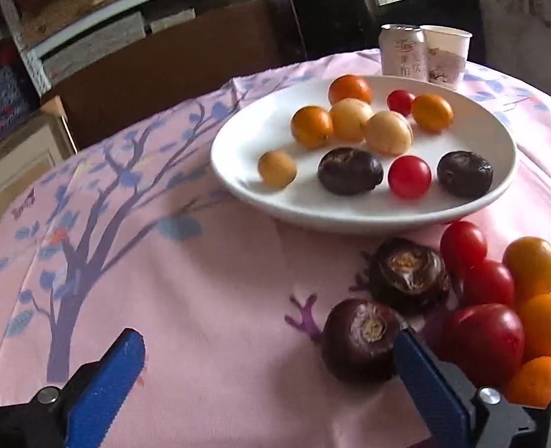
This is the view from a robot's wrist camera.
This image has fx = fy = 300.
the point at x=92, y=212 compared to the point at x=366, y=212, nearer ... point at x=366, y=212
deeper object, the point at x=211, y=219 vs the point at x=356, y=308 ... point at x=211, y=219
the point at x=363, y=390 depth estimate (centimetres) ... 11.9
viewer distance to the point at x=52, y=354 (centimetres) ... 15.9
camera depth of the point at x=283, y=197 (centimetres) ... 21.7
